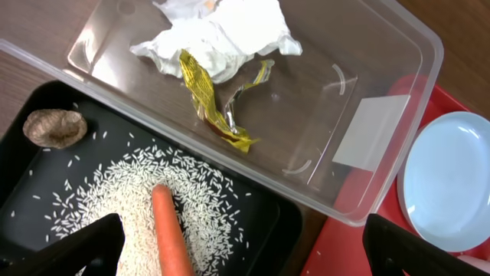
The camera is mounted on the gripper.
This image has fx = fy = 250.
1. Cutting away the image from the top down, is the carrot gone before the yellow wrapper? Answer in JSON.
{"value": "no"}
2. Which way should the carrot slide to get farther from the centre of the photo, right or left? Answer in JSON.
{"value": "left"}
3. Where would the carrot land, top or bottom, once the image is given a quarter-turn counterclockwise? Answer in JSON.
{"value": "bottom"}
4. Suppose a haze effect is added that grows stronger toward the bottom of the picture; which of the yellow wrapper or the carrot looks hazier? Answer in JSON.
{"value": "the carrot"}
